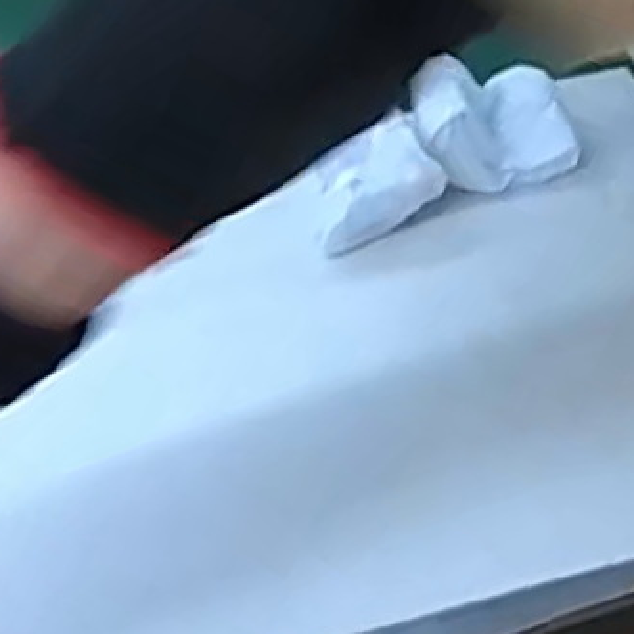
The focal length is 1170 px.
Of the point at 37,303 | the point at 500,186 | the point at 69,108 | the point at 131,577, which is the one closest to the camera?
the point at 69,108

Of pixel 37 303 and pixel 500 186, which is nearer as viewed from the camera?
pixel 37 303

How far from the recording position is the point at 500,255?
70.5 cm

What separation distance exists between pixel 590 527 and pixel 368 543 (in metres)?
0.12

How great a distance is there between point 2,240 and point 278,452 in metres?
0.47

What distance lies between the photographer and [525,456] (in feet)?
2.20

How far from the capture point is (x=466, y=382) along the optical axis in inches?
27.06

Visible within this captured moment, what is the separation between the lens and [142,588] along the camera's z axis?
2.115 feet

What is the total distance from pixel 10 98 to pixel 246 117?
46mm

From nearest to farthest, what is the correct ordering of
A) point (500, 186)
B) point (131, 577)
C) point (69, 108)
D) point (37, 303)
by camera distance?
point (69, 108) < point (37, 303) < point (131, 577) < point (500, 186)

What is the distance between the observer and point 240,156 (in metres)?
0.24

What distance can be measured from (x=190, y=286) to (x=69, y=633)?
0.21 meters

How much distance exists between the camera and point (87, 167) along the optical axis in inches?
8.89

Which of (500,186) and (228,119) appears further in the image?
(500,186)

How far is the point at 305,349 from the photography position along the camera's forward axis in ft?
2.29

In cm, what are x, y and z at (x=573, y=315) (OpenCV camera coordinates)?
(14.8, -0.1, 68.8)

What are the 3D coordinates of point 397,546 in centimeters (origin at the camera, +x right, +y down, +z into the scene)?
(4.5, 12.9, 66.0)

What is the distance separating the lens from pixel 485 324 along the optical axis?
0.69 m

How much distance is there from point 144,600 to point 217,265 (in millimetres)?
199

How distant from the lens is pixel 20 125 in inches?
8.47

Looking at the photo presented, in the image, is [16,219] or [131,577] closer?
[16,219]

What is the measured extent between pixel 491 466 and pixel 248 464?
139 mm

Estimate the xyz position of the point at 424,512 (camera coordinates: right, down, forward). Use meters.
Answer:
(0.061, 0.111, 0.667)
